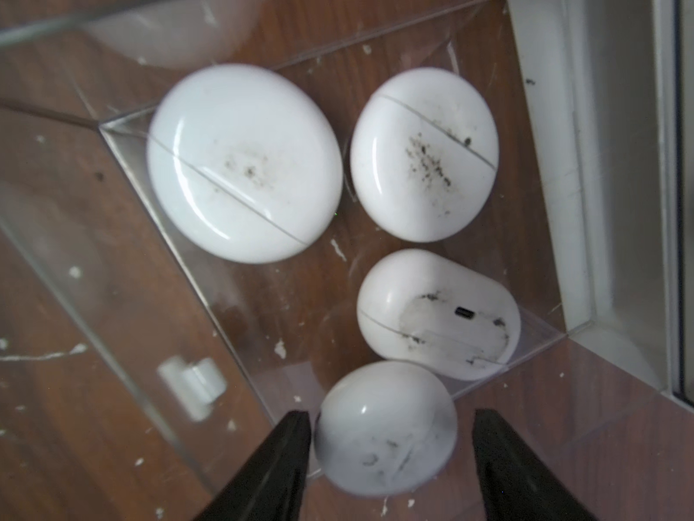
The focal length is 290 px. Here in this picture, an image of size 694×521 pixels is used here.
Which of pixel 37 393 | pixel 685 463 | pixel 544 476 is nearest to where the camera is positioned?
pixel 544 476

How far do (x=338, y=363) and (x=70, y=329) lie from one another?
0.094 meters

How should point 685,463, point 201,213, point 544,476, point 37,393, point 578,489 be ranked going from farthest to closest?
point 685,463, point 578,489, point 37,393, point 201,213, point 544,476

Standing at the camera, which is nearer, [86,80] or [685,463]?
[86,80]

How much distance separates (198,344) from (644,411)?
0.302 m

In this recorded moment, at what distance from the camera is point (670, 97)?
6.5 cm

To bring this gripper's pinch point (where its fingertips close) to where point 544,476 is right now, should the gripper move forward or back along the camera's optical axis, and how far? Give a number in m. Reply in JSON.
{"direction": "back", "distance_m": 0.033}

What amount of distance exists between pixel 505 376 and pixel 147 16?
20.7cm

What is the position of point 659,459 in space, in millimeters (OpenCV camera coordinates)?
(264, 157, 214)

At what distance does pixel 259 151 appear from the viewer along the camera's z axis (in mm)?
81

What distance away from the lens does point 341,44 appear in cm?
10.5

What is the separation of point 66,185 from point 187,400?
0.079 metres

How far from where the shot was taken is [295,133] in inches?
3.23

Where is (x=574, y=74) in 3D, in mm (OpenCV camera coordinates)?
(85, -65, 99)

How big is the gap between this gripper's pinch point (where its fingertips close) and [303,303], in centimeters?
5.3

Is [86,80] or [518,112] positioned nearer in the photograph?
[86,80]

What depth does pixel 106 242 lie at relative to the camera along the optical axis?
0.344ft

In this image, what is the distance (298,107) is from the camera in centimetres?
8.2

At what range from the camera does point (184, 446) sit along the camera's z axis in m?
0.125

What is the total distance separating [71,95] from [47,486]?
125 millimetres

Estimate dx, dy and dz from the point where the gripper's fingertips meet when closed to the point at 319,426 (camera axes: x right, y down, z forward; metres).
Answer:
(-0.020, -0.001, 0.000)

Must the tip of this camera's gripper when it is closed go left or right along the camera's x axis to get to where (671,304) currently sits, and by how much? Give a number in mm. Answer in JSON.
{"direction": "right", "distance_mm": 97}

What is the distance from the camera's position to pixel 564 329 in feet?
0.515

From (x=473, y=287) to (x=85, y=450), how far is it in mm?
153

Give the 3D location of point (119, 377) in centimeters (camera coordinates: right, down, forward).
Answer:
(-8.1, 3.9, 11.4)

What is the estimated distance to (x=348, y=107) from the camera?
109 mm
